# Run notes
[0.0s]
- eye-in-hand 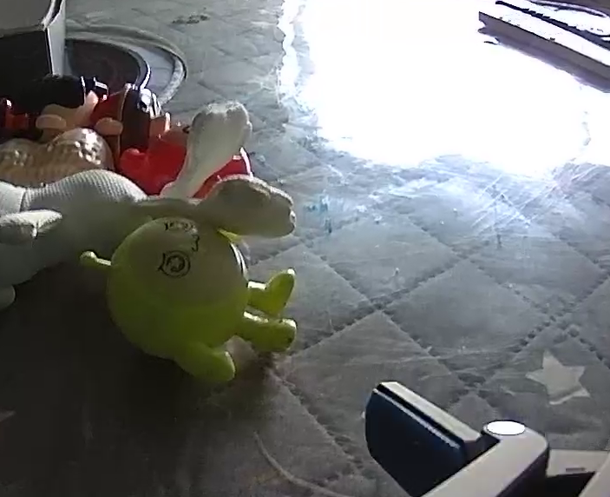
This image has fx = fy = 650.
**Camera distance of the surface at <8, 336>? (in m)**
0.232 m

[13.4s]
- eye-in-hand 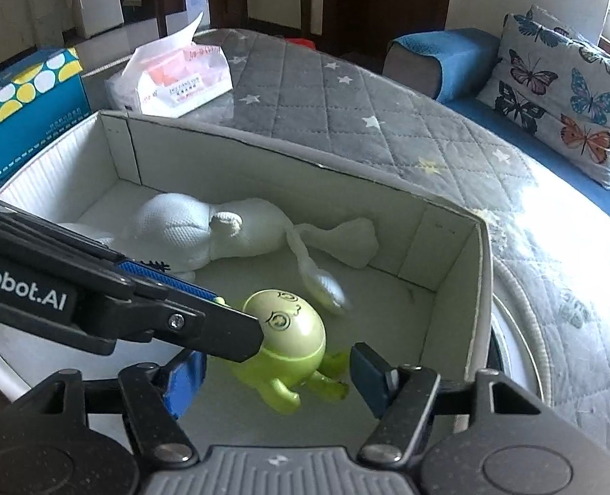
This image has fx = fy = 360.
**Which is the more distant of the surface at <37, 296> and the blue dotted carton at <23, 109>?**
the blue dotted carton at <23, 109>

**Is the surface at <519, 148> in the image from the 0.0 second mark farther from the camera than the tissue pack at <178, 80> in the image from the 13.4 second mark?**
yes

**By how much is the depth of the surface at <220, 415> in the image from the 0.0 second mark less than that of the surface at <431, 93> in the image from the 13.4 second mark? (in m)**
0.798 m

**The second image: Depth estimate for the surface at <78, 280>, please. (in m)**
0.065 m

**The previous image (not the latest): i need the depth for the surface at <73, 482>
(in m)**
0.183 m

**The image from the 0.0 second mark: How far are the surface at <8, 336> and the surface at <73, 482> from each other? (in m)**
0.078 m

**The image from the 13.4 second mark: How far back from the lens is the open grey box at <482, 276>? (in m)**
0.153 m

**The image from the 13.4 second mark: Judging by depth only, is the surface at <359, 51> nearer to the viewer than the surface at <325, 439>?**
no

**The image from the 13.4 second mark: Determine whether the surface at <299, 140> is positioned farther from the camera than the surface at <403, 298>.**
yes

